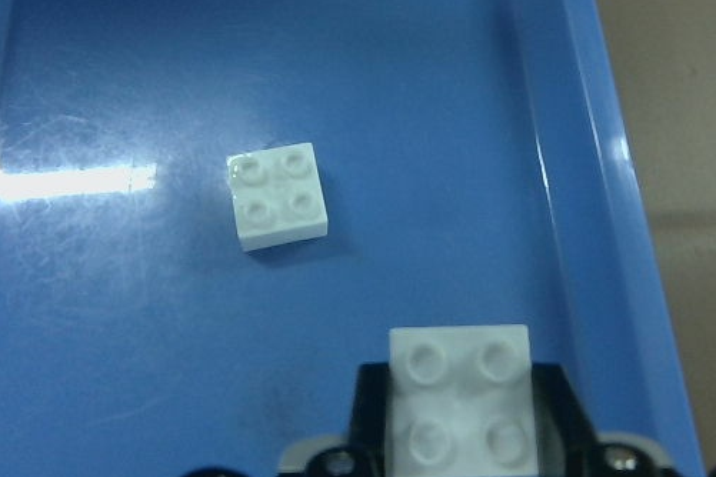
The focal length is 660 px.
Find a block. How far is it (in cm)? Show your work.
Position in the image: (276, 193)
Edge pixels: (267, 150), (285, 242)
Apparent size = sqrt((285 - 267)^2 + (242 - 150)^2) = 94 px
Physical size: about 3.4 cm
Depth = focal length * physical size / apparent size = 660 * 3.4 / 94 = 23.9 cm
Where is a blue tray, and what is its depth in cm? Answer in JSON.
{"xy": [172, 7], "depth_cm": 28.5}
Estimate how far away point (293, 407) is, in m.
0.23
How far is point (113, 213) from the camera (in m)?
0.25
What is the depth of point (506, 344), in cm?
14.9
